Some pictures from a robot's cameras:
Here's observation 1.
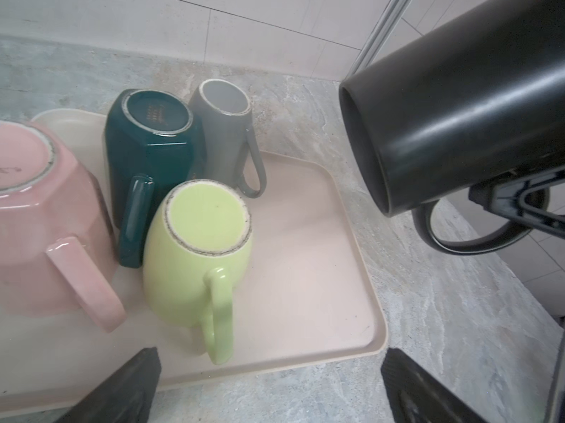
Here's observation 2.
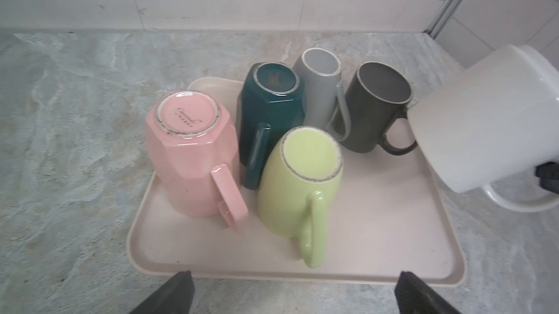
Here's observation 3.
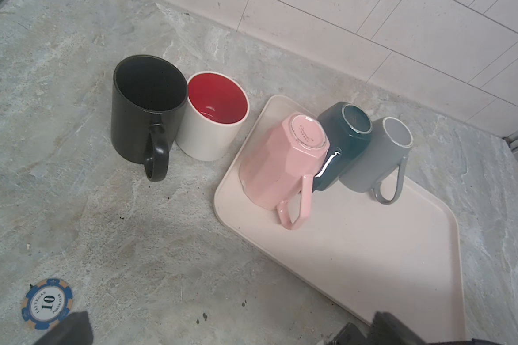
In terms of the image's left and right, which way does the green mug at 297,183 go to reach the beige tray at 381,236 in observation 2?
Right.
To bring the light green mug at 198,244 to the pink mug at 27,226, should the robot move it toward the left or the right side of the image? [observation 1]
Left.
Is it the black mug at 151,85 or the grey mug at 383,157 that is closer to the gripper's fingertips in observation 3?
The black mug.
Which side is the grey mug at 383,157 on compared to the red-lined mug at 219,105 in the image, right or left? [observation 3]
Right.
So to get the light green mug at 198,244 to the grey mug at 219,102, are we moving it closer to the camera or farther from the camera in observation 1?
Farther.
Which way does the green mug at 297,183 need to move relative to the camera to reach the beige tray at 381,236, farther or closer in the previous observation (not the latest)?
Farther.
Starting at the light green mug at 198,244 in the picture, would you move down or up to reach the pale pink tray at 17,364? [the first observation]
Down.
